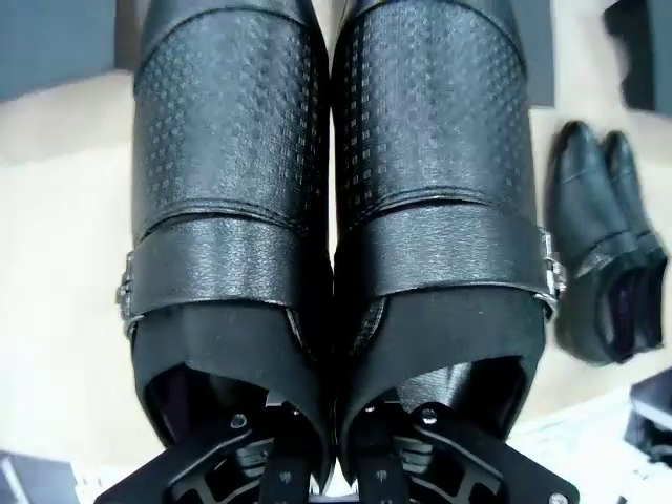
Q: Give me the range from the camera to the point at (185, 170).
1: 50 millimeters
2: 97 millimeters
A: 2
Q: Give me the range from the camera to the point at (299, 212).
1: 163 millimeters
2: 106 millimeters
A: 2
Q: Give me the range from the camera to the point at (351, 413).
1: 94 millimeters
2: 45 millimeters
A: 1
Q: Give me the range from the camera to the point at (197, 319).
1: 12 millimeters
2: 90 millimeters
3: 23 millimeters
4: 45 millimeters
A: 2
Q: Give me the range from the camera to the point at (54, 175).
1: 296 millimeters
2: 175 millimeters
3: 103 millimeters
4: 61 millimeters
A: 1
